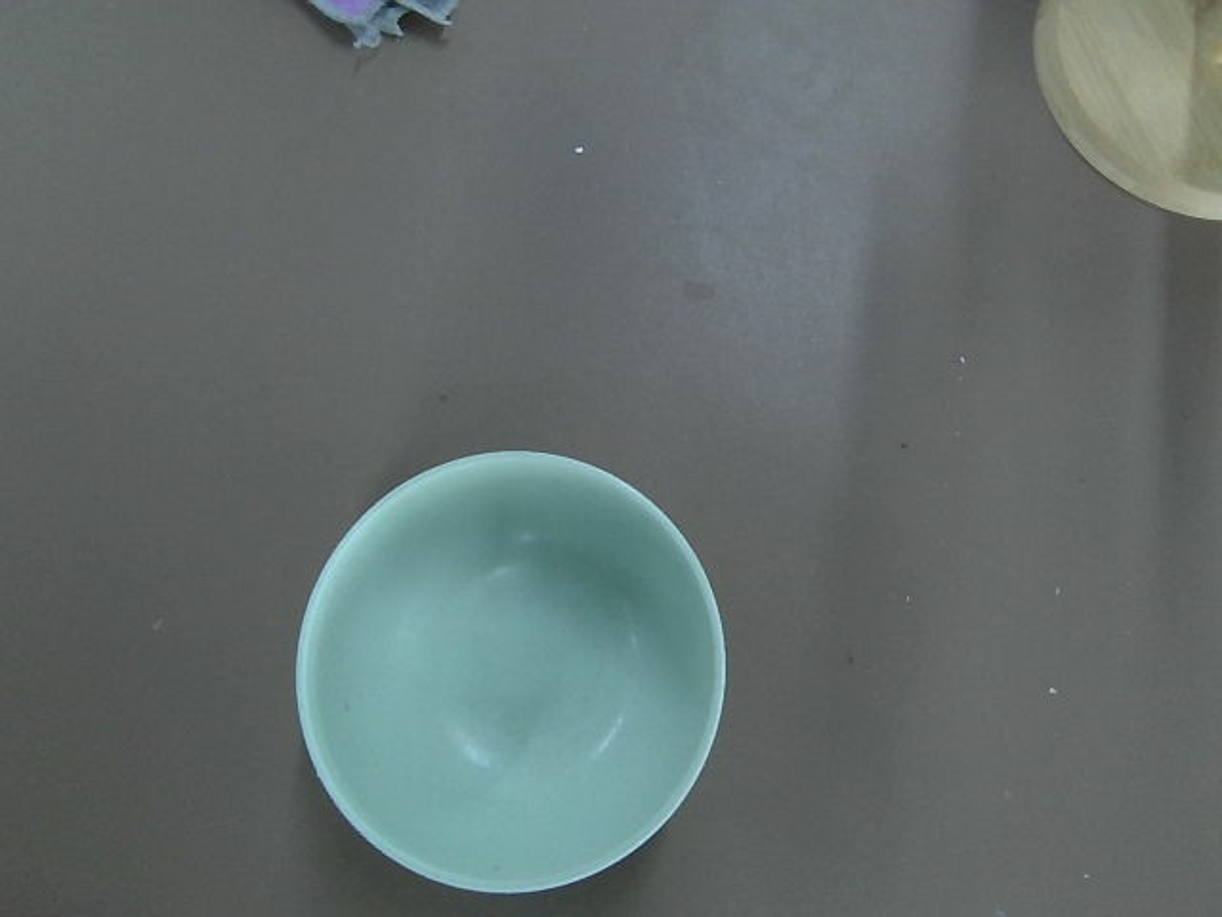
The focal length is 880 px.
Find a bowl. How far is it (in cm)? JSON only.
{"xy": [510, 650], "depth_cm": 32.8}
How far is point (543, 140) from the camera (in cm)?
37.8
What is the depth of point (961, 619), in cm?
33.4
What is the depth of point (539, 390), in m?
0.35
